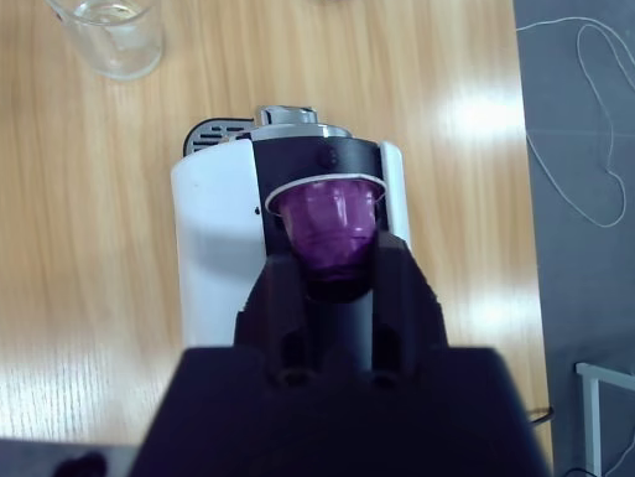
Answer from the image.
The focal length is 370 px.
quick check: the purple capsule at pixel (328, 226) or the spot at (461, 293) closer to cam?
purple capsule at pixel (328, 226)
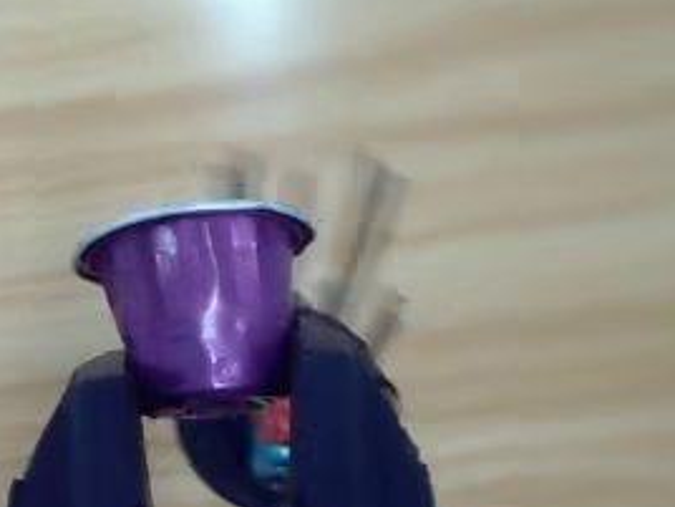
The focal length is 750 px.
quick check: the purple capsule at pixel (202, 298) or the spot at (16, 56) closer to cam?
purple capsule at pixel (202, 298)
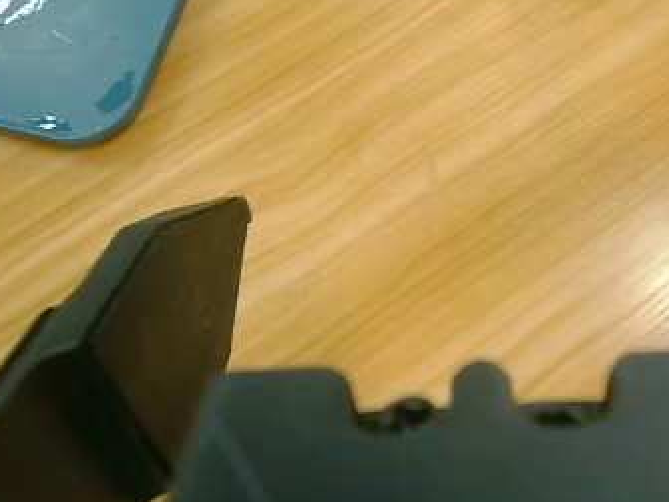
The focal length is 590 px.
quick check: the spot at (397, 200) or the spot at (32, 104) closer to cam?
spot at (397, 200)
